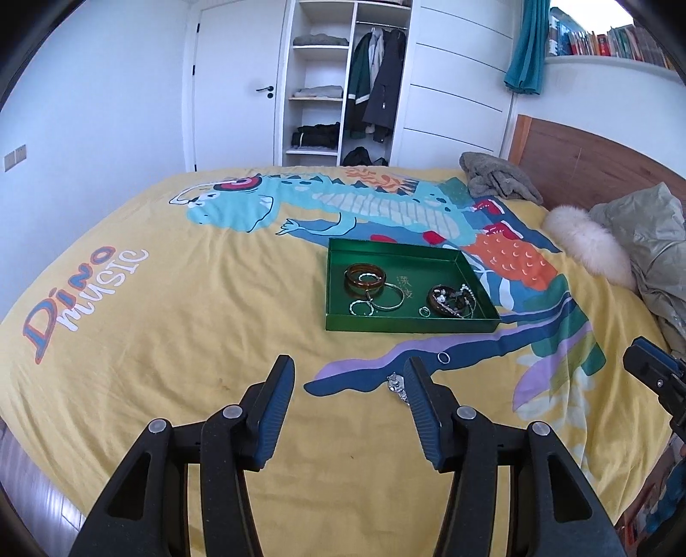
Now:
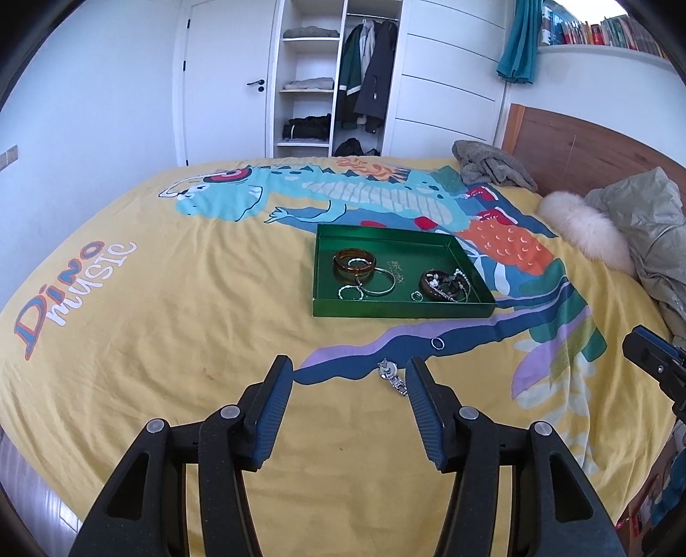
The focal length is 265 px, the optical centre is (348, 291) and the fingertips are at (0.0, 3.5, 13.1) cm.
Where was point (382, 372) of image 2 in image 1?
[391, 385]
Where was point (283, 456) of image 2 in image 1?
[295, 464]
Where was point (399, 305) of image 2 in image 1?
[407, 320]
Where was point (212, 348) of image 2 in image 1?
[228, 360]
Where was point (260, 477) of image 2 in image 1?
[271, 483]
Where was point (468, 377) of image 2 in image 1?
[471, 390]
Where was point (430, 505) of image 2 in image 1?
[435, 510]
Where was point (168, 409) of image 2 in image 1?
[184, 417]
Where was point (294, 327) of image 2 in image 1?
[307, 341]
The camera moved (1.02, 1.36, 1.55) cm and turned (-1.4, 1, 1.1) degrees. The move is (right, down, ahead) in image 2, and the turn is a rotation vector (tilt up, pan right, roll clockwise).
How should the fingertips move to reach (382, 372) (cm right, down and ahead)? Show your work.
In image 1: (391, 385)
Lens distortion: small
With the camera's turn undone = (391, 385) rotated by (1.4, -1, -1.1) degrees = (388, 377)
Disparity in x = 388 − 382 = 6 px, too small to triangulate
Depth ≈ 31.6 cm
Right of the camera ≈ 4.1 cm
Down from the camera ≈ 10.0 cm
Offset = (right, down, depth) − fingertips = (4.1, 10.0, 31.6) − (0.0, 3.5, 13.1) = (4.1, 6.5, 18.5) cm
Between the fingers? no
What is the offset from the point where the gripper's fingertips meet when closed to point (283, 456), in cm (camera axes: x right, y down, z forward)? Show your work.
In image 1: (295, 464)
Lens distortion: too large to triangulate
Depth ≈ 23.0 cm
Right of the camera ≈ -6.8 cm
Down from the camera ≈ 17.1 cm
Offset = (right, down, depth) − fingertips = (-6.8, 17.1, 23.0) − (0.0, 3.5, 13.1) = (-6.8, 13.6, 9.9) cm
Between the fingers? no
